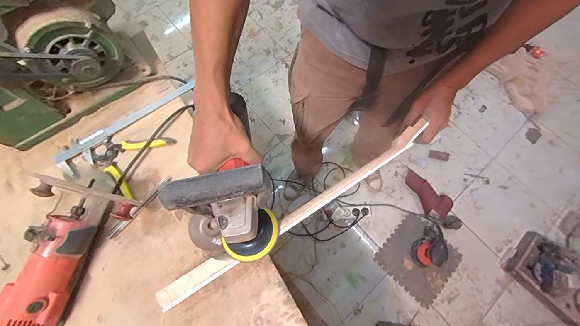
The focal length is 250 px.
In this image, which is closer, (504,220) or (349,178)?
(349,178)

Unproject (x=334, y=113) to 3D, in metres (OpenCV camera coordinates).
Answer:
(0.119, -0.133, 0.657)

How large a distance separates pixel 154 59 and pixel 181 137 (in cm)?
20.4

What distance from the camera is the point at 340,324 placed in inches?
40.70

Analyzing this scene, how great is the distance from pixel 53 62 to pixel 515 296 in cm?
173.5

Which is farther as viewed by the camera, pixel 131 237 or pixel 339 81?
pixel 339 81

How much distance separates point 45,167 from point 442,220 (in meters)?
1.353

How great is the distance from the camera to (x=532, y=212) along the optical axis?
1253mm

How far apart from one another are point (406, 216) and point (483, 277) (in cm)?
40.9

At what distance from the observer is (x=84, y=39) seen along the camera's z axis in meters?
0.420

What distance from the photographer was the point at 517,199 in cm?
120.0

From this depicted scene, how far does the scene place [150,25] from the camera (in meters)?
1.455

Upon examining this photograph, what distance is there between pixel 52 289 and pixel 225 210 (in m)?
0.307

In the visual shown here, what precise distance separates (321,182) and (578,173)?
1300mm

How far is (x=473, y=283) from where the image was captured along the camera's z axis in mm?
1099

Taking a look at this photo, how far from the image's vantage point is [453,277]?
1114 mm

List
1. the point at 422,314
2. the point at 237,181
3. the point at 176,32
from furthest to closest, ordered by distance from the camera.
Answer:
the point at 176,32 → the point at 422,314 → the point at 237,181

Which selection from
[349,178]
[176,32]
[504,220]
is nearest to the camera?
[349,178]

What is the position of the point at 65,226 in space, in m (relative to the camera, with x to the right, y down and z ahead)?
(-0.355, 0.101, 0.391)

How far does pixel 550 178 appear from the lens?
48.44 inches

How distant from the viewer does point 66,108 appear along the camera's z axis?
495mm

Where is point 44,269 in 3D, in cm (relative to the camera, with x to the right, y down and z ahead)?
(-37.6, 16.4, 37.7)

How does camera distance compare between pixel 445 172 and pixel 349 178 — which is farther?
pixel 445 172
